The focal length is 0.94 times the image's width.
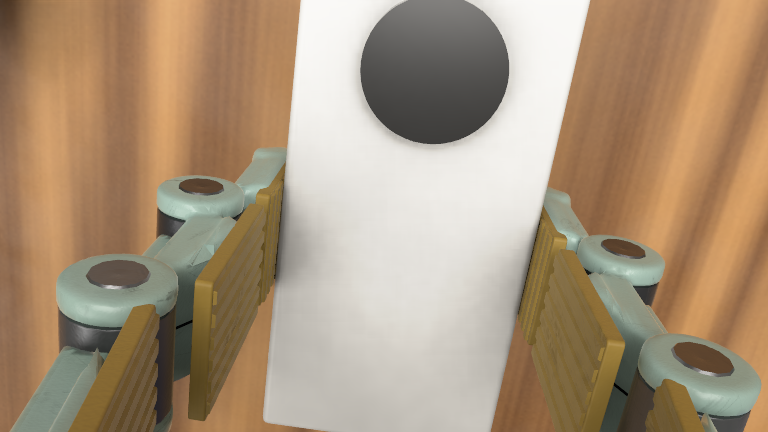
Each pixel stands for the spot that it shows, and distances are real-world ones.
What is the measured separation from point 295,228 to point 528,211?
6.3cm

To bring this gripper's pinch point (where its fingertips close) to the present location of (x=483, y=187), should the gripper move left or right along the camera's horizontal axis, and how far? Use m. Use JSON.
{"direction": "right", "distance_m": 0.021}

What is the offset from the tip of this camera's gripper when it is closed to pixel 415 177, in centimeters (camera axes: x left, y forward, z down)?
(-0.3, -1.4, -1.9)

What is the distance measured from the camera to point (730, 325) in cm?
33.2

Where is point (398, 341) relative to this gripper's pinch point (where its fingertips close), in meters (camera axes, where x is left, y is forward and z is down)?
(0.002, 0.005, 0.028)

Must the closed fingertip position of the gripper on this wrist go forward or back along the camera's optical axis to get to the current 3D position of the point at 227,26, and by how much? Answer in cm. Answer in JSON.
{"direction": "forward", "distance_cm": 8.6}

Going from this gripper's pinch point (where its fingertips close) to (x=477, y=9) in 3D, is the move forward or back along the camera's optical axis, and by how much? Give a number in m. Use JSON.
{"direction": "back", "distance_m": 0.035}

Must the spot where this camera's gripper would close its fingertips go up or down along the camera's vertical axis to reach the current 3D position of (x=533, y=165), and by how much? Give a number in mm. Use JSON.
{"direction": "up", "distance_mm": 22}

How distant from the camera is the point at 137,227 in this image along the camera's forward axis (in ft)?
1.063

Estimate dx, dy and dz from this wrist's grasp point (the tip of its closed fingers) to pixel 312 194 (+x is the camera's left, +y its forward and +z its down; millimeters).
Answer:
(25, -11, -14)

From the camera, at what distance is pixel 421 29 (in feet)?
0.562

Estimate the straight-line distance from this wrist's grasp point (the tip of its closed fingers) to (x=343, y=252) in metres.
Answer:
0.018

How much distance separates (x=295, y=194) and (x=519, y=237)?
6.2 centimetres

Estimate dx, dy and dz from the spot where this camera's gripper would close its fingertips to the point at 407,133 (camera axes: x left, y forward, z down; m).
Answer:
(0.000, -0.024, -0.029)

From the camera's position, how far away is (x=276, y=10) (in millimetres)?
288

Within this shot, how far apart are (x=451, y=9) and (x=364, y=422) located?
4.89 inches

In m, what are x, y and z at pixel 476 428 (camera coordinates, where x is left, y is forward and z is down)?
(-0.028, 0.219, 0.064)

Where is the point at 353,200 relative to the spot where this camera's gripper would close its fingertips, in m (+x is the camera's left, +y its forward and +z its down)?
(0.014, -0.010, -0.013)

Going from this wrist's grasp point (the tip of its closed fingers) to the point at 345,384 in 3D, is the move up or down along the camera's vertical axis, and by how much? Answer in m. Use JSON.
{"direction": "down", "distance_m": 0.042}

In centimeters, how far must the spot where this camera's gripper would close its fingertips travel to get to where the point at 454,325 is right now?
2.7
